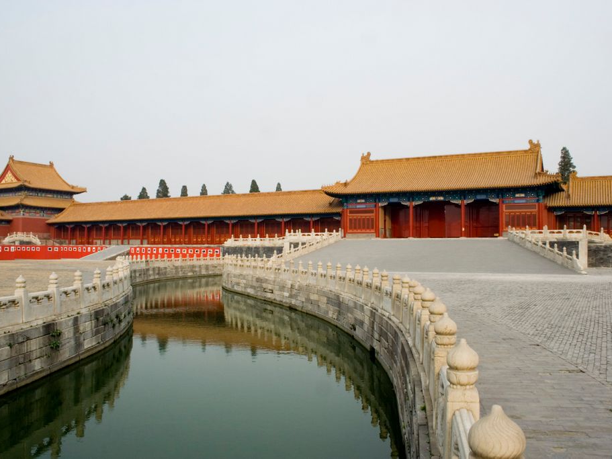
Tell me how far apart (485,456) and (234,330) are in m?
17.8

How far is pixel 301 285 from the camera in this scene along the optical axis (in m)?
23.1

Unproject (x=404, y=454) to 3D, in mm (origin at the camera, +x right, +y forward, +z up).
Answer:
(1602, 8840, -3679)

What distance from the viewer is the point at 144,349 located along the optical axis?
673 inches

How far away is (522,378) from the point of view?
6.98 meters

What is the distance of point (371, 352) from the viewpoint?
49.1ft

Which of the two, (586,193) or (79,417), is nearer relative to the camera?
(79,417)

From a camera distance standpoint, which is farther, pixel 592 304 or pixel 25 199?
pixel 25 199

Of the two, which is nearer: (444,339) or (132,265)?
(444,339)

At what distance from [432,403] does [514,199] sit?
34.6m

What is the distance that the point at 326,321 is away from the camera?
20.1 metres

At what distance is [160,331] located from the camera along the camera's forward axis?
19831mm

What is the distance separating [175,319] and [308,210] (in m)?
24.5

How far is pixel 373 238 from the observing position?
135ft

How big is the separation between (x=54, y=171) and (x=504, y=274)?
56.4 m

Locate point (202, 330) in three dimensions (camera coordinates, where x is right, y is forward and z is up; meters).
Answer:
(-3.85, 19.96, -3.77)

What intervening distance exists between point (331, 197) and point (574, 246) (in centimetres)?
2097

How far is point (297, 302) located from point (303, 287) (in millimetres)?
896

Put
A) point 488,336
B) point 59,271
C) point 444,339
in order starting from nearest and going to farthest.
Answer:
point 444,339 < point 488,336 < point 59,271

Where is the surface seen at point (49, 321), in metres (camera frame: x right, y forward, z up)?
(-6.02, 12.52, -2.16)

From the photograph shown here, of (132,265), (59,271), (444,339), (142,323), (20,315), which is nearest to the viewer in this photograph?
(444,339)

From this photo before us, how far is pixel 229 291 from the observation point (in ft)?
103

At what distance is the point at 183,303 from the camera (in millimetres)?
26739
